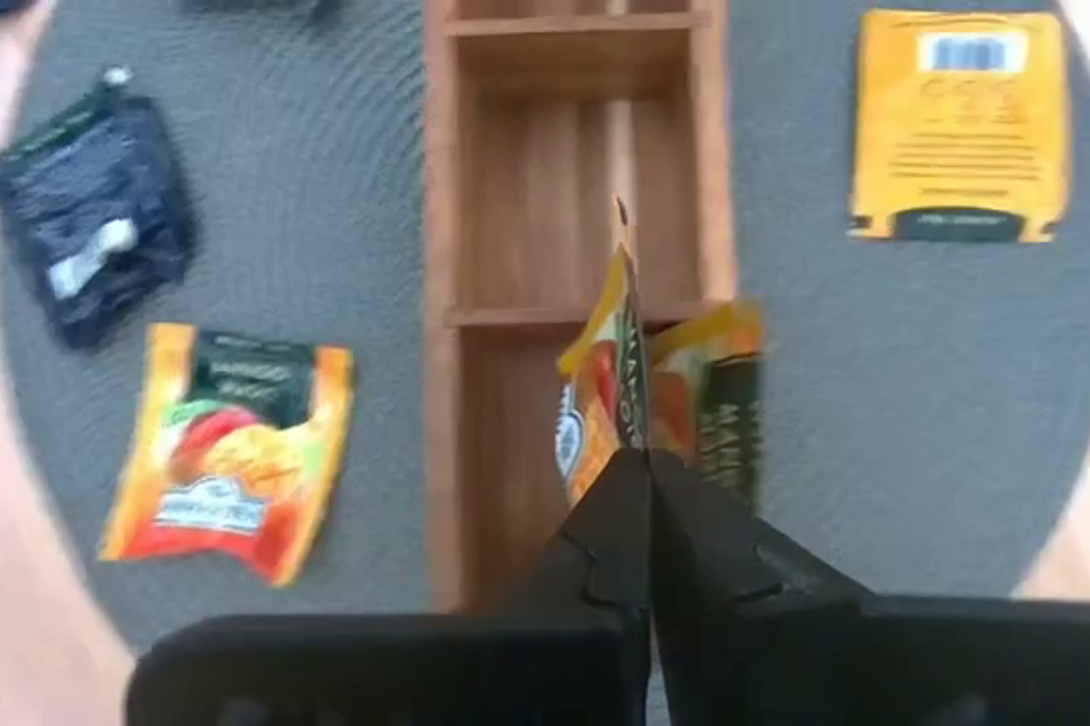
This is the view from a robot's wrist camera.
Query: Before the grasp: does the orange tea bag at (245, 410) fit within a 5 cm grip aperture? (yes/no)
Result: No
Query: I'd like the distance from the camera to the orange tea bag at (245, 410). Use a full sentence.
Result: The z-distance from the camera to the orange tea bag at (245, 410) is 21.0 cm.
